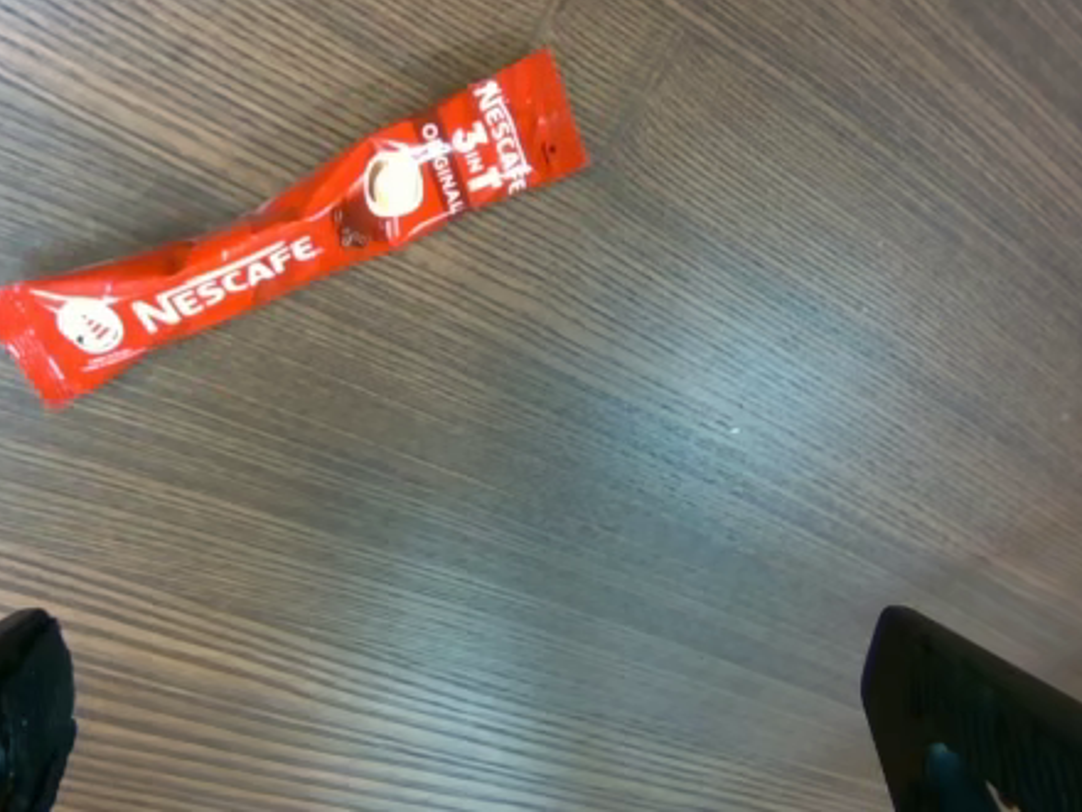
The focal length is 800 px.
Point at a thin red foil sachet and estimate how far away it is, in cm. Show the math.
Pixel: (493, 143)
Edges: (11, 354), (569, 109)
Size in pixels = √((569 − 11)² + (354 − 109)²) = 609 px
True size ≈ 15.4 cm
Depth = focal length × true size ÷ size in pixels = 800 × 15.4 ÷ 609 = 20.2 cm
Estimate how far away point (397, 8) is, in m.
0.199
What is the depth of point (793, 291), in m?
0.263
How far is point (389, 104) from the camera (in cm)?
20.8
